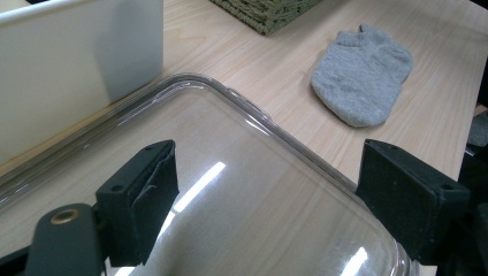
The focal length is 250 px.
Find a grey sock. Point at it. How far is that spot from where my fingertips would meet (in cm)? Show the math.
Where the fingertips would meet: at (265, 154), depth ≈ 11.4 cm
Grey sock: at (361, 71), depth ≈ 23.6 cm
Forward = object depth − fingertip depth = 23.6 − 11.4 = 12.2 cm
Right of the fingertips ≈ 10.2 cm
Down from the fingertips ≈ -7.0 cm
Straight-line distance = √(forward² + right² + down²) = √(12.2² + 10.2² + (-7.0)²) = 17.4 cm
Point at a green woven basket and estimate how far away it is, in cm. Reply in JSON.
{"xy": [266, 14], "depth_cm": 22.4}
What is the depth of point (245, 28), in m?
0.243
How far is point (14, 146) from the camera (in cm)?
12.7
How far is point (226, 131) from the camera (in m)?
0.172
